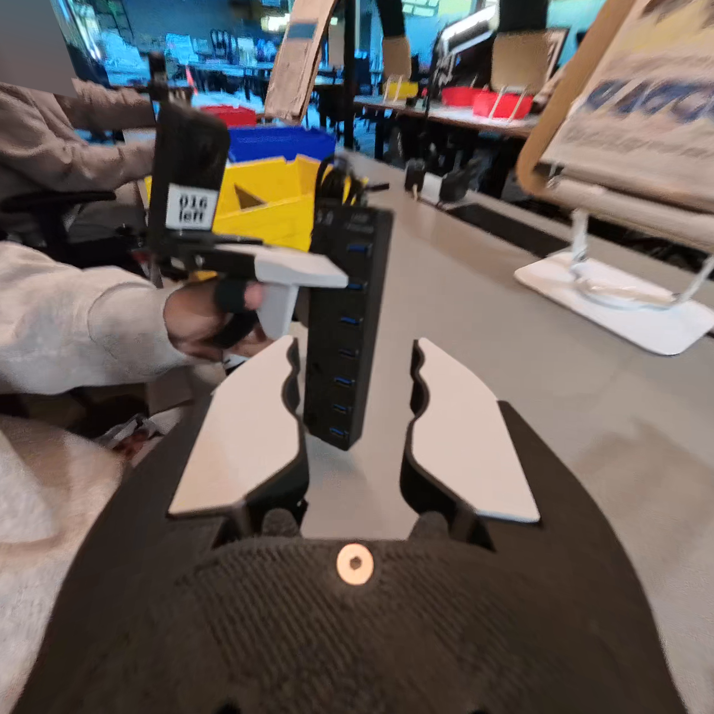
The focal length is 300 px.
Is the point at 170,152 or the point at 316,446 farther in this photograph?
the point at 316,446

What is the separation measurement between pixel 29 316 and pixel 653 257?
2774 millimetres

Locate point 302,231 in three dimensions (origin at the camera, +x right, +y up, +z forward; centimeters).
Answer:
(-8.4, 19.3, 46.0)

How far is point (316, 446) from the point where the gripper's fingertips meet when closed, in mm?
150

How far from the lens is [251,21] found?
4810mm

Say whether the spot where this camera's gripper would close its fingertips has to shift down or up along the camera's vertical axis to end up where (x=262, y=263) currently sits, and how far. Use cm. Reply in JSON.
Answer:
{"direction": "up", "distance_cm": 4.9}

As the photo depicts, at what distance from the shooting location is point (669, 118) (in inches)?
11.63

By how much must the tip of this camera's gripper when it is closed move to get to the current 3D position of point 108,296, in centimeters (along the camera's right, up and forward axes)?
(-21.7, 4.6, 11.6)

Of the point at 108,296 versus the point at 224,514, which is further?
the point at 108,296

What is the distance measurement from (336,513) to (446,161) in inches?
114.71

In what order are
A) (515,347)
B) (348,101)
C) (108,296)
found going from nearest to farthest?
(108,296), (515,347), (348,101)

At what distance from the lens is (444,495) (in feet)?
0.219

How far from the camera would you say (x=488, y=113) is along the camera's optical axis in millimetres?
1888

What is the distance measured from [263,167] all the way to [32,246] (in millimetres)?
902

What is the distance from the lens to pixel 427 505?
0.072m

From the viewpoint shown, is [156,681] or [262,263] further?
[262,263]

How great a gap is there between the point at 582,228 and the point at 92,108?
4.664ft

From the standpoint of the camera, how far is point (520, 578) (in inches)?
1.94

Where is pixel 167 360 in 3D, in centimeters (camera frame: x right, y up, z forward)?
(-16.7, -0.3, 26.5)

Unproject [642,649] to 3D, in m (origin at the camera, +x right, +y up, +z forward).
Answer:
(0.043, -0.044, 0.045)

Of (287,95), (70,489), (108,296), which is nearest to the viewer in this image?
(70,489)

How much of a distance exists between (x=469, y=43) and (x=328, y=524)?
8.312 ft

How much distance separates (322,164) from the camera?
0.195 m

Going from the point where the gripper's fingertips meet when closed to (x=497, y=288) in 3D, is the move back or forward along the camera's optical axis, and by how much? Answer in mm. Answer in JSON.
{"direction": "forward", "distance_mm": 311}

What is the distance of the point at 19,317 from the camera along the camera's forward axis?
0.837 ft

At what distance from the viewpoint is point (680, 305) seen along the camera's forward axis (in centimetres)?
42.2

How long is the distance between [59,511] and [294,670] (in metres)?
0.272
